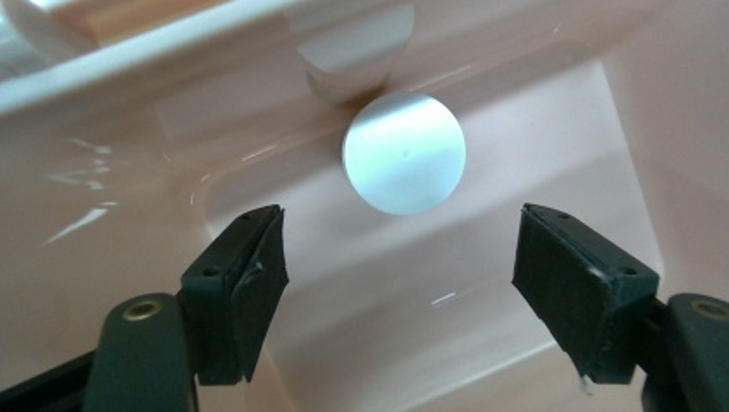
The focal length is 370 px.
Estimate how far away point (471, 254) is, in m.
0.184
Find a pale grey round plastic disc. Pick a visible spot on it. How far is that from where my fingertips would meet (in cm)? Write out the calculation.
Where the fingertips would meet: pixel (396, 230), depth ≈ 11.4 cm
Pale grey round plastic disc: pixel (403, 150), depth ≈ 11.9 cm
Forward = object depth - fingertip depth = 11.9 - 11.4 = 0.5 cm
Right of the fingertips ≈ 0.3 cm
Down from the fingertips ≈ -2.5 cm
Distance = sqrt(forward^2 + right^2 + down^2) = sqrt(0.5^2 + 0.3^2 + (-2.5)^2) = 2.6 cm
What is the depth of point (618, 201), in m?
0.187
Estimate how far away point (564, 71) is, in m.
0.176
